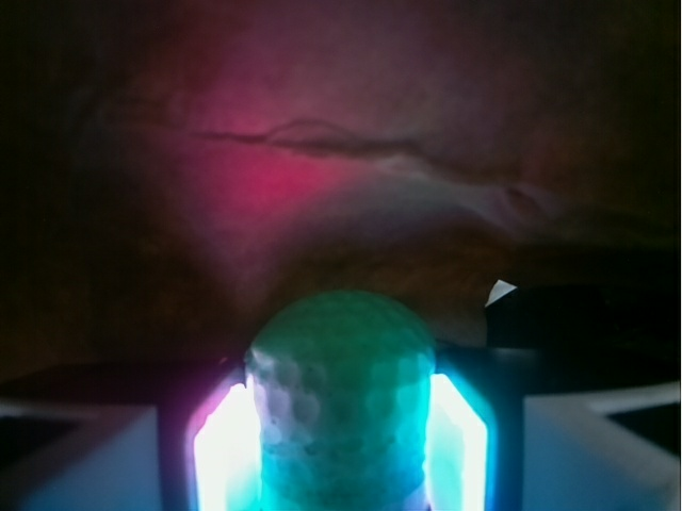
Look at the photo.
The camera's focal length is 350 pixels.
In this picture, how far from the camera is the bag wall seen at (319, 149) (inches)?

3.3

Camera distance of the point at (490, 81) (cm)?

7.9

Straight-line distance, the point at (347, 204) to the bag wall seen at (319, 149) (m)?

0.016

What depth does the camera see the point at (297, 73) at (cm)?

8.1

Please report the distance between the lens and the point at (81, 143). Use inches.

3.4

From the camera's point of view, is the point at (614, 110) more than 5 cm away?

yes

